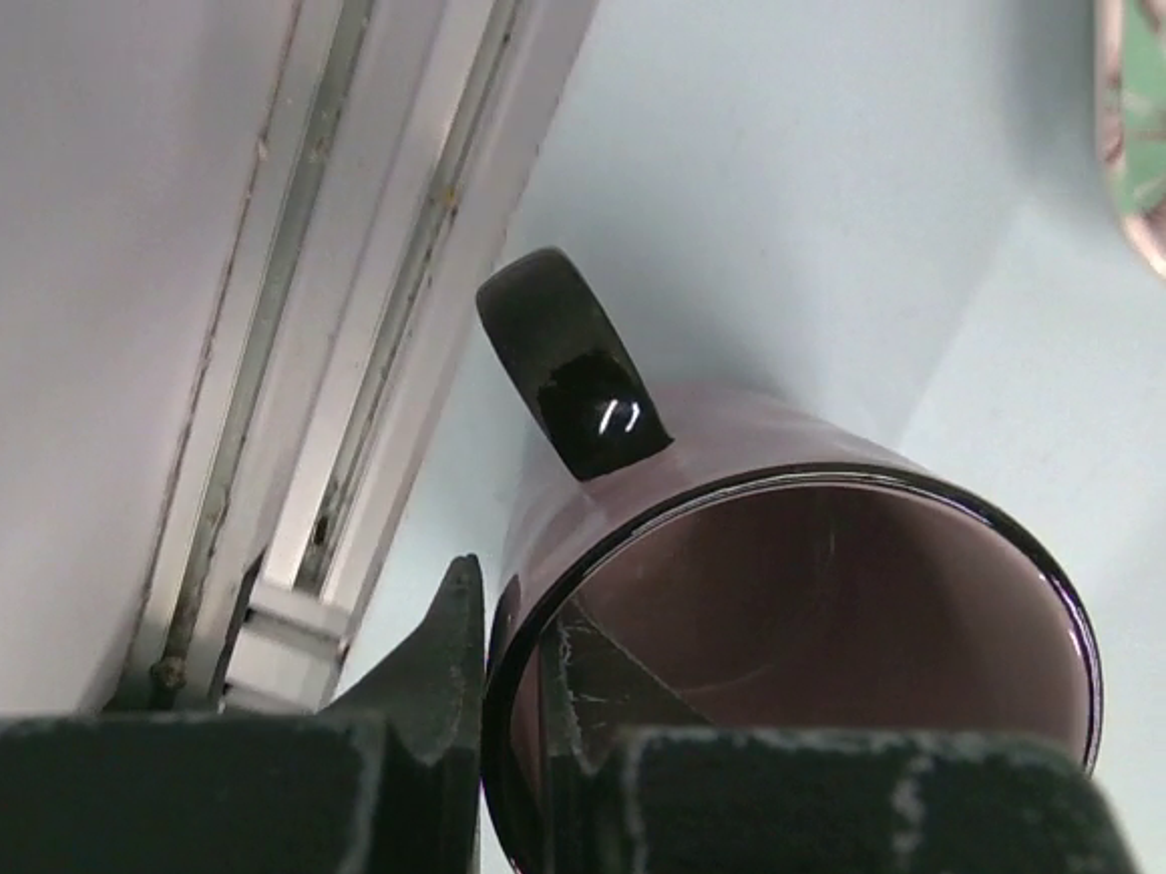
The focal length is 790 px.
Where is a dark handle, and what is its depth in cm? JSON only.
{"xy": [559, 350], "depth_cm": 10.4}
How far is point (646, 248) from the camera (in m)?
0.169
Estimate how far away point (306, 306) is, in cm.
20.0
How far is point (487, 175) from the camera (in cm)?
17.2
